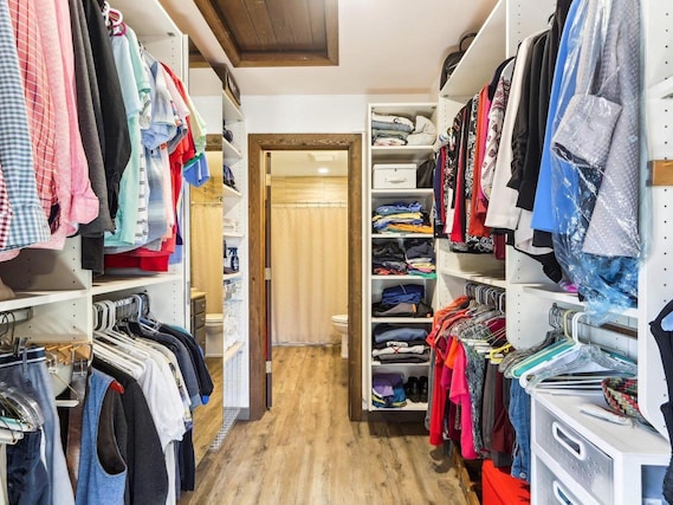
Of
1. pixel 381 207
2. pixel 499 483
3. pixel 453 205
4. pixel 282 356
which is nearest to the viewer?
pixel 499 483

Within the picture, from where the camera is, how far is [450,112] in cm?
240

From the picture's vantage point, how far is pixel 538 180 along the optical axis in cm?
99

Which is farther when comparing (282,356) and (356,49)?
(282,356)

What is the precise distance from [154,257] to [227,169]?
141 cm

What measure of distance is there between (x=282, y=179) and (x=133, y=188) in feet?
13.0

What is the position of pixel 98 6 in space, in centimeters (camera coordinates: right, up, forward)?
(-63, 65, 106)

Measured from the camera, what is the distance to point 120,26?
1.20 m

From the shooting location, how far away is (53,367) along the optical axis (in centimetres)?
105

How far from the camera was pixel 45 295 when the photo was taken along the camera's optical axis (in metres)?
1.01

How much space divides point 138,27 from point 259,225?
1.47 meters

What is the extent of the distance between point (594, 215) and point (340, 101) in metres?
2.41

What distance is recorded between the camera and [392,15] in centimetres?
205

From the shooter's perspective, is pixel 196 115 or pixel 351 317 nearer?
pixel 196 115

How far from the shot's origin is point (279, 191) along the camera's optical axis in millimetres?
4993

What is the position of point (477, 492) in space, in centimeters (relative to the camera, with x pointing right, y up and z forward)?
(66, -112, 190)

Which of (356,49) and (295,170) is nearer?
(356,49)

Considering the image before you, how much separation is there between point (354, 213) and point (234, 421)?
1715 mm

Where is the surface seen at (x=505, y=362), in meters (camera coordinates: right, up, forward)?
(0.56, -0.37, 1.35)

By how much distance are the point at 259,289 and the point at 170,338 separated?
4.48 ft

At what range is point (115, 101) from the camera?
1.00m

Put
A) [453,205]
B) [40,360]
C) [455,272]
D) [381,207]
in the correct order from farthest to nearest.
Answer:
[381,207], [455,272], [453,205], [40,360]

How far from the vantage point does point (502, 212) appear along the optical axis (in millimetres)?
1188
